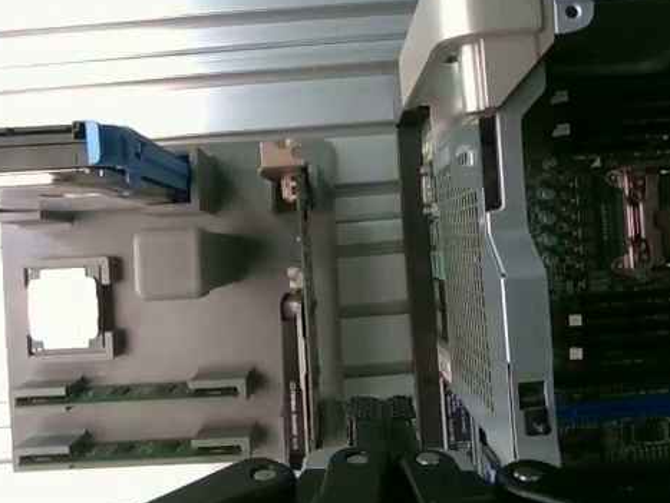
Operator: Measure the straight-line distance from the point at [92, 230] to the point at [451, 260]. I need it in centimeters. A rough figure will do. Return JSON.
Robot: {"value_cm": 23}
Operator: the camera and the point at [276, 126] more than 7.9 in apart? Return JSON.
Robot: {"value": true}
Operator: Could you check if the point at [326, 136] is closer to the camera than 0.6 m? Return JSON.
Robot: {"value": true}
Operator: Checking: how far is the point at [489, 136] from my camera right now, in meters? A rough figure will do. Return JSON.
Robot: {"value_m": 0.22}
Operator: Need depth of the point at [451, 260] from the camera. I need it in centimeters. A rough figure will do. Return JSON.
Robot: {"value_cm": 29}
